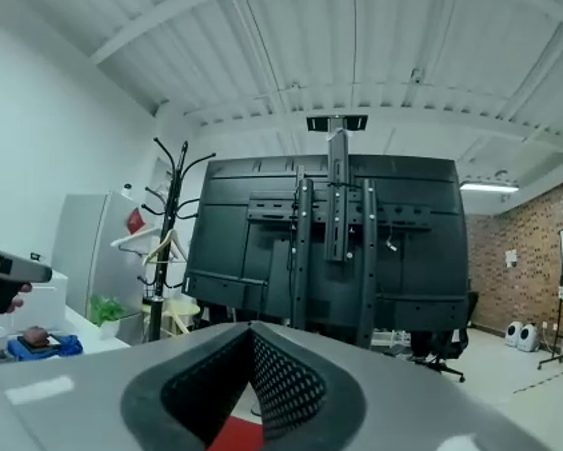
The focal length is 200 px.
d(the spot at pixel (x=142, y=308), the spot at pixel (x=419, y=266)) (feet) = 5.9
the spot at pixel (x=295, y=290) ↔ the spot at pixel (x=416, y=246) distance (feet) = 1.6
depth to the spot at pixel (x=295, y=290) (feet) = 2.0
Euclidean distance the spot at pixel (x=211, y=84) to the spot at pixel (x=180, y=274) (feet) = 7.0
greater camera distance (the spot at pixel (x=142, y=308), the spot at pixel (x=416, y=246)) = spot at pixel (x=142, y=308)
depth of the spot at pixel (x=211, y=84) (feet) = 5.7
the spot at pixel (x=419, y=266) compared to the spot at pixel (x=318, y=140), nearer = spot at pixel (x=419, y=266)
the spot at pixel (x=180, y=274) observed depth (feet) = 7.1
